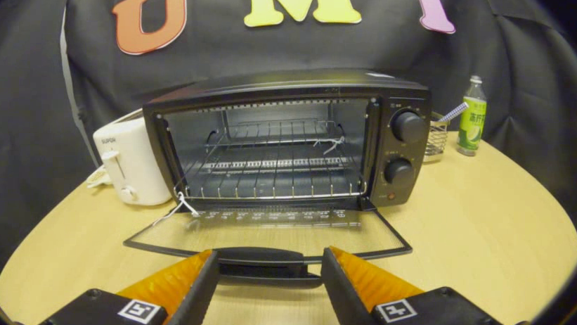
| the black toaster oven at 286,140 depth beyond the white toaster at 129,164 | 16.0 centimeters |
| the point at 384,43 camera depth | 55.5 centimeters |
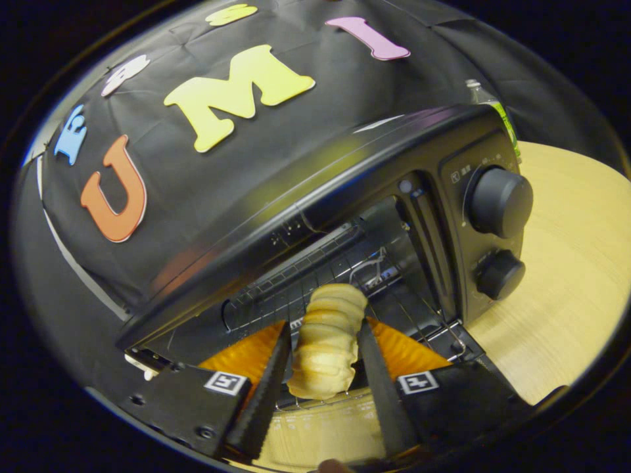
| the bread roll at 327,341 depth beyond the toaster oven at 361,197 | 4.3 centimeters |
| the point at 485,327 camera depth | 13.0 centimeters |
